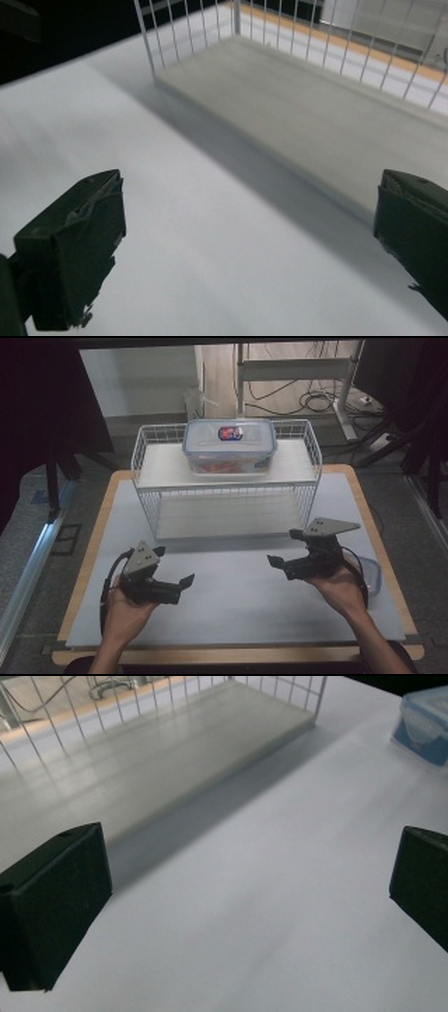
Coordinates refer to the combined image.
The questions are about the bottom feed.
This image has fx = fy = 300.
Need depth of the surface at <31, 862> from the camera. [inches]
2.8 inches
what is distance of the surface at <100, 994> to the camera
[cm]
18.5 centimetres
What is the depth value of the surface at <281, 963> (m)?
0.198 metres
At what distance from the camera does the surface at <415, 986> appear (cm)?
19.0 centimetres
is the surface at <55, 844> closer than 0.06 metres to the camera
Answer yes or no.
no
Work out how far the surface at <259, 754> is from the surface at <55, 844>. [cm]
29.1 centimetres
